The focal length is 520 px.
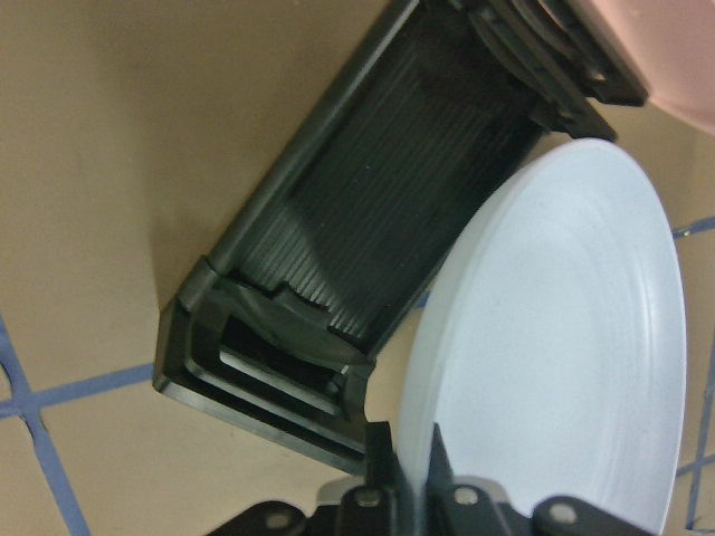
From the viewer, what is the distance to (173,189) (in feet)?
0.817

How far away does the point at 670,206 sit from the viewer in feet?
1.186

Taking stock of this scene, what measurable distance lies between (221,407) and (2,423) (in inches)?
5.17

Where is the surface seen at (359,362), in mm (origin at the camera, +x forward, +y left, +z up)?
(290, 1, -52)

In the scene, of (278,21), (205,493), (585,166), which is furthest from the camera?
(205,493)

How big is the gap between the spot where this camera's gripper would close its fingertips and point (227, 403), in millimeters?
87

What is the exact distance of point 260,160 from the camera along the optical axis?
0.842ft

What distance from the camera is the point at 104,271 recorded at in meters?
0.251

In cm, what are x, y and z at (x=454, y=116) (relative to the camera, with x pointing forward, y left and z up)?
(27.0, -4.9, 8.0)

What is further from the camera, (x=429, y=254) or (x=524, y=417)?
(x=429, y=254)

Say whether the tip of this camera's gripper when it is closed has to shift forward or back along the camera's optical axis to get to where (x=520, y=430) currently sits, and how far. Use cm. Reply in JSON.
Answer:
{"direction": "forward", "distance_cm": 4.5}

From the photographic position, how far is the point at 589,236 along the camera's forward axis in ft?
0.683

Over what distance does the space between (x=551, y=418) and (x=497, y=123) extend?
0.508 feet

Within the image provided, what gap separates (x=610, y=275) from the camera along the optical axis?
22.4 centimetres

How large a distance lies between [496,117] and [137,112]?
179 millimetres

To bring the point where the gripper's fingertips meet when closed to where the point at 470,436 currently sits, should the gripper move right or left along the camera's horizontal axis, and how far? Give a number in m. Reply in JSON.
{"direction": "right", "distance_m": 0.028}

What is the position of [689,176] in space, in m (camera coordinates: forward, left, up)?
(0.359, -0.229, 0.065)

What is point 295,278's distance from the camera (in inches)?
10.56

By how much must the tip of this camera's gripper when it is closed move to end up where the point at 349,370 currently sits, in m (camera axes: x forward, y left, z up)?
(0.124, 0.019, 0.003)

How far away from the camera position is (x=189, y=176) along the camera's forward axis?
0.817 ft

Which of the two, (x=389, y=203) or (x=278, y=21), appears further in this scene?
(x=389, y=203)

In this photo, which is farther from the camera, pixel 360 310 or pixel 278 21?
pixel 360 310

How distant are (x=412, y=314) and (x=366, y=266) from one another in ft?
0.184

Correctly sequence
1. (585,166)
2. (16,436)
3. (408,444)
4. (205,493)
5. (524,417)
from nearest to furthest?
(408,444)
(585,166)
(524,417)
(16,436)
(205,493)

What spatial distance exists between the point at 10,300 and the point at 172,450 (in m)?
0.117

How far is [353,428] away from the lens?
9.97 inches

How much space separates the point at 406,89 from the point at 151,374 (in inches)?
7.78
